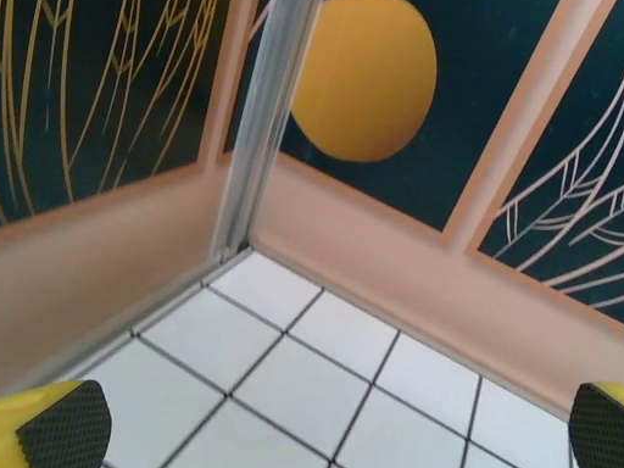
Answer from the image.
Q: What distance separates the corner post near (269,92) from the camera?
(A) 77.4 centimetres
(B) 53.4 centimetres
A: (B) 53.4 centimetres
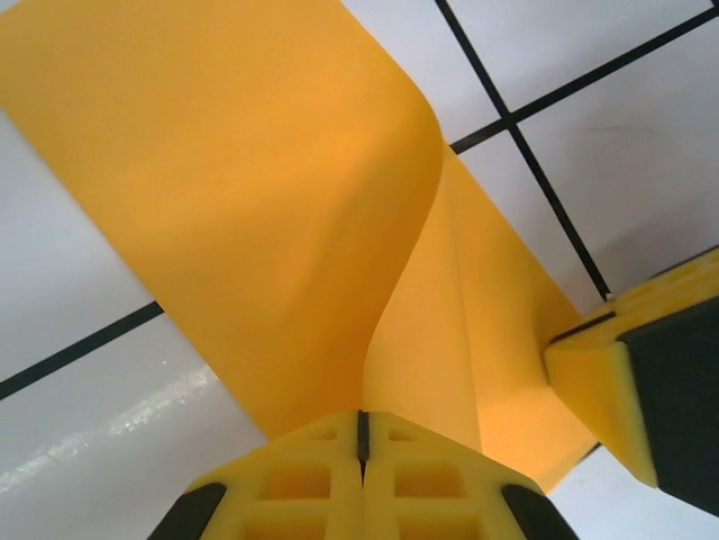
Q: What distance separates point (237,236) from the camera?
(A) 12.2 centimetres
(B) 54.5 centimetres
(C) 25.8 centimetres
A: (A) 12.2 centimetres
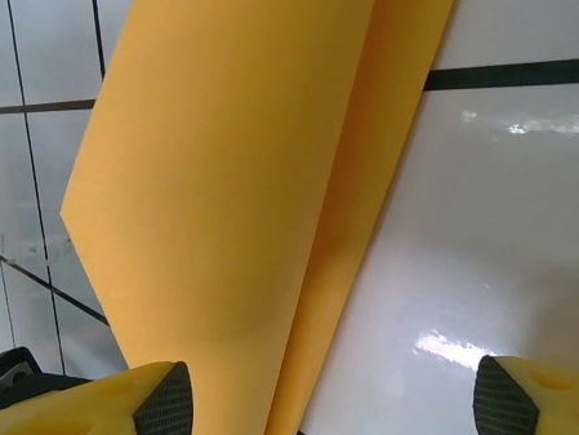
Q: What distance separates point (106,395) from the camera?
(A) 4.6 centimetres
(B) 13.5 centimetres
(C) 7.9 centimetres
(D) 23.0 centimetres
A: (C) 7.9 centimetres
